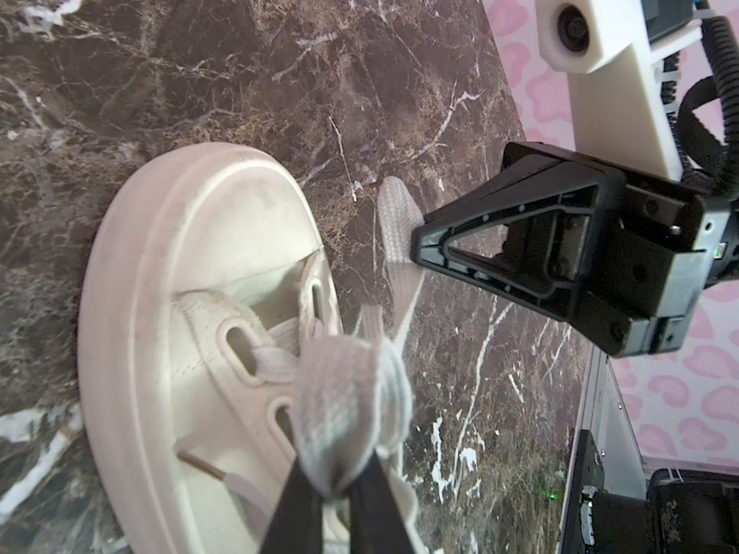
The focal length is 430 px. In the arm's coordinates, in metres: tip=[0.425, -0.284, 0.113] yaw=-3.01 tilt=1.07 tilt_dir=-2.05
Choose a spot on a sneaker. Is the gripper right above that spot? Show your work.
Sneaker: pixel (212, 333)
Going straight down, the gripper lands at: (187, 435)
Gap right in the image ≈ 0.004 m
Gap up in the image ≈ 0.030 m
Image right, in the arm's axes = (cos(yaw), sin(yaw)) = (cos(-3.01), sin(-3.01)) = (-0.991, -0.131)
Image up, in the arm's axes = (-sin(yaw), cos(yaw)) = (0.131, -0.991)
Move = gap right * image right + gap up * image up = 0.004 * (-0.991, -0.131) + 0.030 * (0.131, -0.991) = (0.000, -0.030) m
New position = tip + move = (0.425, -0.284) + (0.000, -0.030) = (0.425, -0.314) m
Distance to move = sqrt(0.000^2 + (-0.030)^2) = 0.030 m
Lined up (within 0.02 m)? 0.030 >= 0.02, so no
